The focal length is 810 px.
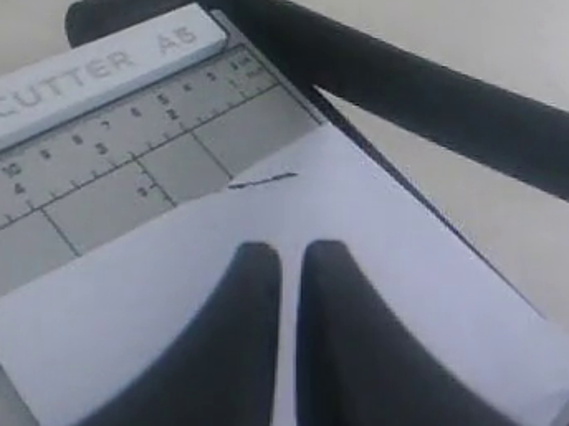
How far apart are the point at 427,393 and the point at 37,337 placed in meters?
0.138

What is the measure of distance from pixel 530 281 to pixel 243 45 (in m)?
0.137

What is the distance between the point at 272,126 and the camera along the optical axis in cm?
25.3

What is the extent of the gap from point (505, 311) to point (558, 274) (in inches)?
3.20

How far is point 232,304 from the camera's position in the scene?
96mm

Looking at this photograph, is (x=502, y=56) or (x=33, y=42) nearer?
(x=33, y=42)

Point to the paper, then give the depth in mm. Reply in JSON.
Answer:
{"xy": [439, 271], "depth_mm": 241}

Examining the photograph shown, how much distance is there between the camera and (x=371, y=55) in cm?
24.5

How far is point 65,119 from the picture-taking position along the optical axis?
0.745 feet

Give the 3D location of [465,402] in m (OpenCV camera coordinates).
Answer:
(0.016, 0.016, 0.074)

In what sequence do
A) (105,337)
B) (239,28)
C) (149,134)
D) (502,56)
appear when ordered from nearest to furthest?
(105,337), (149,134), (239,28), (502,56)

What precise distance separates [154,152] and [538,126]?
0.106 metres

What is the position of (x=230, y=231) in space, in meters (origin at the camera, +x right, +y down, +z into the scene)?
(-0.015, 0.005, 0.227)

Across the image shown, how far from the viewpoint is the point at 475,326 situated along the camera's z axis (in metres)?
0.234

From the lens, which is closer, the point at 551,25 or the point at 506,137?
the point at 506,137

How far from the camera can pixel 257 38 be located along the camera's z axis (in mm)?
271

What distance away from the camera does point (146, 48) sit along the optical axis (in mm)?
244

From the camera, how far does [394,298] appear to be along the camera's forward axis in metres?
0.231

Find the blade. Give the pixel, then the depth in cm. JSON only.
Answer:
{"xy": [521, 146], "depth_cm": 21.9}
